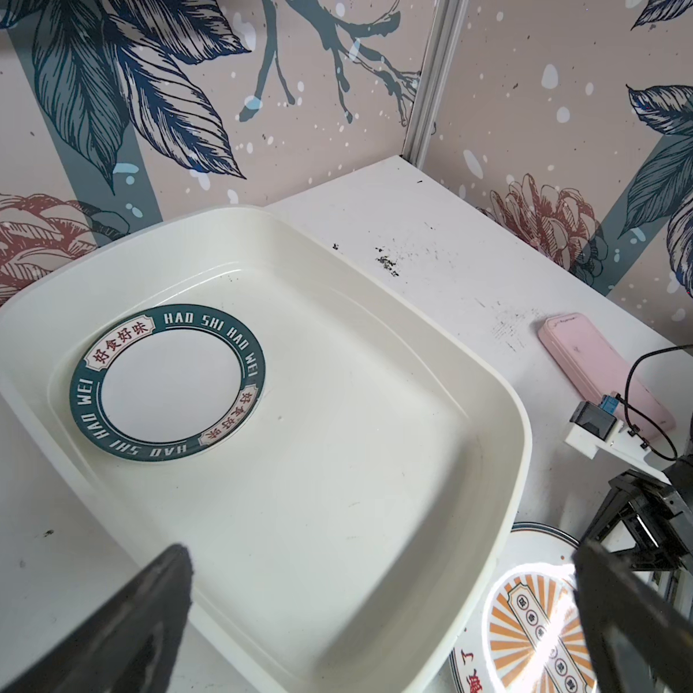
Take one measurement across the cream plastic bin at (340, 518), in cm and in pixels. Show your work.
Physical size ≈ 46.7 cm
Edge pixels: (99, 249), (465, 619)
Size in pixels = √((465 − 99)² + (619 − 249)²) = 520 px
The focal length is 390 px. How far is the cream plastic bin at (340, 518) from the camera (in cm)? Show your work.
Distance = focal length × physical size / size in pixels = 390 × 46.7 / 520 = 35.0 cm
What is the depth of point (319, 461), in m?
0.41
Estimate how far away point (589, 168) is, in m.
0.68
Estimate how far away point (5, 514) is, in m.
0.33
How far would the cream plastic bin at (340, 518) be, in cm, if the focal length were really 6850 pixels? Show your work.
Distance = focal length × physical size / size in pixels = 6850 × 46.7 / 520 = 615.2 cm
